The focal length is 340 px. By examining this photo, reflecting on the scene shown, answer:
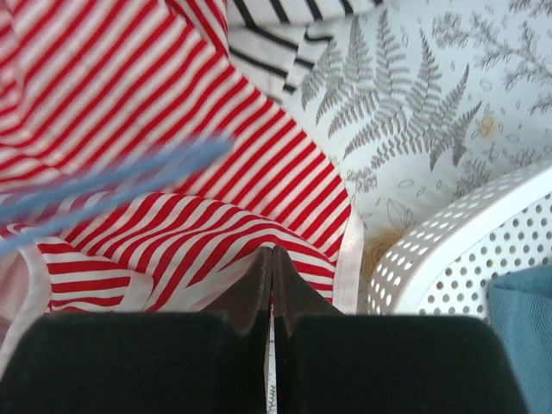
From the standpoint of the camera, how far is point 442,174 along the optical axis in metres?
0.25

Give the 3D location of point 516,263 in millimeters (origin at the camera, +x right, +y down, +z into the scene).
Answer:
(189, 41, 264)

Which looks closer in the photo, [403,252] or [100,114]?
[100,114]

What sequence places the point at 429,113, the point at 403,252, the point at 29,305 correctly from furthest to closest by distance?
the point at 429,113, the point at 403,252, the point at 29,305

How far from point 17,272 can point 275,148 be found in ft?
0.53

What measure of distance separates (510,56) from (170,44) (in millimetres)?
236

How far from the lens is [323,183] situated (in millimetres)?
209

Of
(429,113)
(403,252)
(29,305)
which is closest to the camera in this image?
(29,305)

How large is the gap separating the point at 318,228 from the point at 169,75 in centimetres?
12.0

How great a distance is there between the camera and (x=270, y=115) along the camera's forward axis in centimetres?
19.5

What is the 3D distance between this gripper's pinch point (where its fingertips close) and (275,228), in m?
0.05

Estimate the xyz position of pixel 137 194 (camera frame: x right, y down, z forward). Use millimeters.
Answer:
(-79, -9, 192)

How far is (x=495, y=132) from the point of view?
24.9 centimetres

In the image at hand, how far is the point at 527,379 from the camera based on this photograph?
0.821 ft

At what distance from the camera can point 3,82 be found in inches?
6.74

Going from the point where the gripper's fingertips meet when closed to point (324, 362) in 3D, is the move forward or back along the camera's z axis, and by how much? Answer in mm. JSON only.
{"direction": "back", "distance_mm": 118}

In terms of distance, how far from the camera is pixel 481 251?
257mm

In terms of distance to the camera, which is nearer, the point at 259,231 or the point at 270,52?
the point at 259,231

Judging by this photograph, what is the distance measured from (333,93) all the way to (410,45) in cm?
6.4

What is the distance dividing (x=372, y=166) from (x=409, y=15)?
105 mm

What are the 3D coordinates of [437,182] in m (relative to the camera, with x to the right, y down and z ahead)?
(0.119, -0.021, 0.249)

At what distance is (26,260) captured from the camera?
17.6 cm

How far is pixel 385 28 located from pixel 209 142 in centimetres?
14.5

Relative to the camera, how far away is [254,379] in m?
0.06

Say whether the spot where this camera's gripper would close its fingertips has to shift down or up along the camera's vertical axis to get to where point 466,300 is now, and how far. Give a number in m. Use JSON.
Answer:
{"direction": "down", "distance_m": 0.050}

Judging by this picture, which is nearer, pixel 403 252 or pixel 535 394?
pixel 403 252

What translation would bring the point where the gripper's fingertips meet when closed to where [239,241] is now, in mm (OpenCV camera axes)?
(-19, -2, 35)
